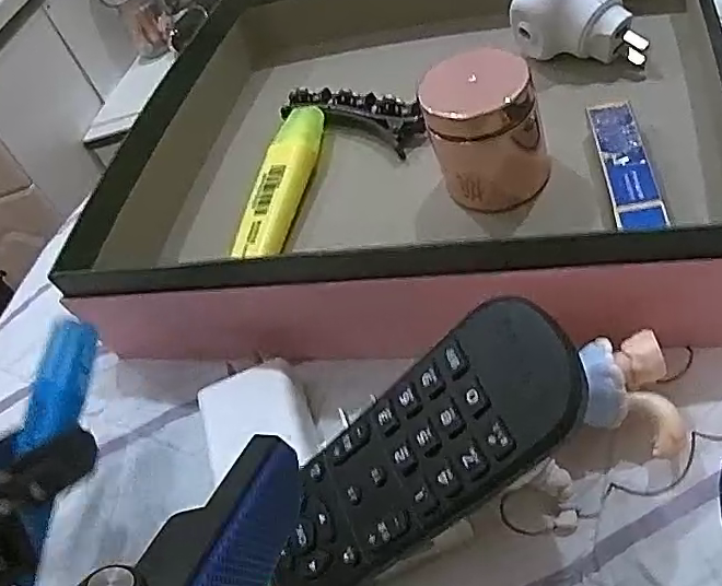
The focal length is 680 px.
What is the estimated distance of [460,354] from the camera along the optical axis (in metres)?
0.176

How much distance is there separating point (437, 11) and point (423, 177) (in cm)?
13.4

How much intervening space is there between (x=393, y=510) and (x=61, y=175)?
3.621 ft

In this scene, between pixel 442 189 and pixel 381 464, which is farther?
pixel 442 189

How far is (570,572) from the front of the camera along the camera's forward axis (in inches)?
7.22

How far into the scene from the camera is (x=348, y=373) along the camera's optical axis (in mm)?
260

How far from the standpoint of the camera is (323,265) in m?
0.223

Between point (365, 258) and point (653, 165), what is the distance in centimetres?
13.7

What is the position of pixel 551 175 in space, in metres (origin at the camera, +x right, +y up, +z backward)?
(0.081, 0.051, -0.280)

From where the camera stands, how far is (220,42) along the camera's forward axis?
0.397 metres

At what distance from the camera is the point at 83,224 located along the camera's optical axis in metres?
0.298

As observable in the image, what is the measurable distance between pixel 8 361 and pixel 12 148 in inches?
31.25

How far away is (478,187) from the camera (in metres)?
0.269

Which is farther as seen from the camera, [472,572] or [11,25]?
[11,25]

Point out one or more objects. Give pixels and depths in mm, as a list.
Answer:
- rose-gold jar [484,143]: 249 mm
- white plug [569,1]: 292 mm
- black hair clip [350,105]: 342 mm
- white charger [252,411]: 242 mm
- yellow highlighter [279,182]: 318 mm
- small blue box [629,182]: 242 mm

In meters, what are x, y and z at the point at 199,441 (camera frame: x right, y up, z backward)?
(-0.067, -0.060, -0.267)

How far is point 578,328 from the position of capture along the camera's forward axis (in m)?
0.215

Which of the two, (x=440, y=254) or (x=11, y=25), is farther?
(x=11, y=25)
